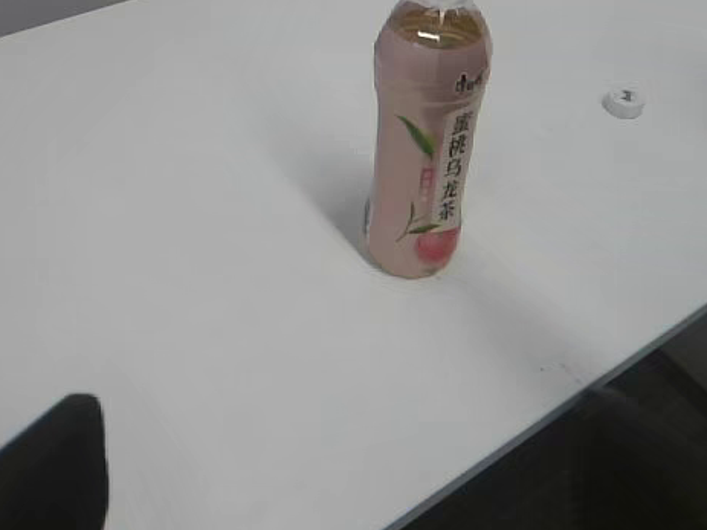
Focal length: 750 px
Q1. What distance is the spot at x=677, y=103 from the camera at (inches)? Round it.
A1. 24

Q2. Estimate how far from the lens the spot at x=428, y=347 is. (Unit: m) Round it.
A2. 0.44

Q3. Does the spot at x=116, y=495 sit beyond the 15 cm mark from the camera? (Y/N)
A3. Y

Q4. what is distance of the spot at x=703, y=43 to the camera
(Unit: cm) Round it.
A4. 68

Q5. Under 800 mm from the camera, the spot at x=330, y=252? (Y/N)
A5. Y

